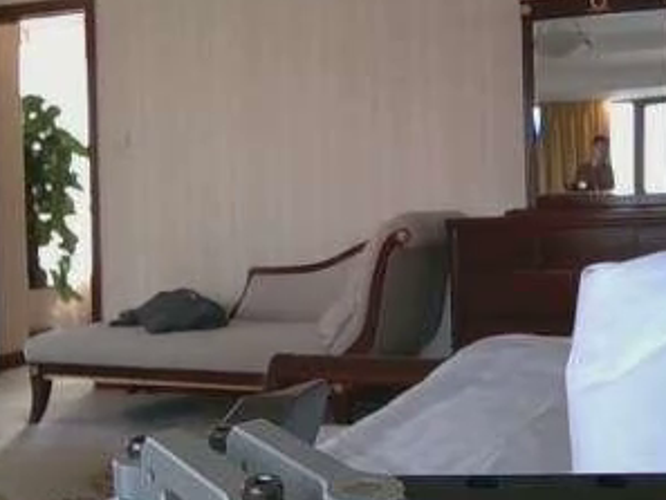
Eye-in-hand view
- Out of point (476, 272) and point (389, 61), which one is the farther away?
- Point (389, 61).
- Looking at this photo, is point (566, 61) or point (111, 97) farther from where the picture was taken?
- Point (111, 97).
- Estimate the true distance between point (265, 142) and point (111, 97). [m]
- 0.92 m.
